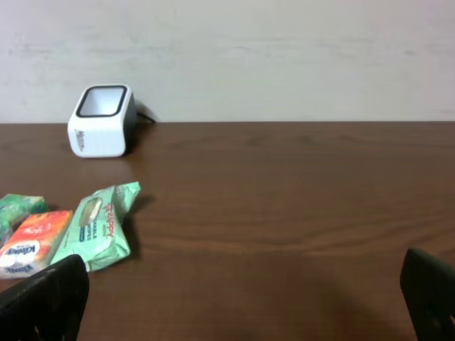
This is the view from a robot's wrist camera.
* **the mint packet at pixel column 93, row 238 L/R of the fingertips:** left
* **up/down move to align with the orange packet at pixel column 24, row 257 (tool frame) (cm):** down: 12.0
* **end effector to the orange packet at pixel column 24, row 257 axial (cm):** 14.9
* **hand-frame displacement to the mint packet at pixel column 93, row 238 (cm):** left: 14.0, then down: 11.1, then forward: 16.6
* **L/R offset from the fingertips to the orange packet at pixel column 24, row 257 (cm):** left: 20.0
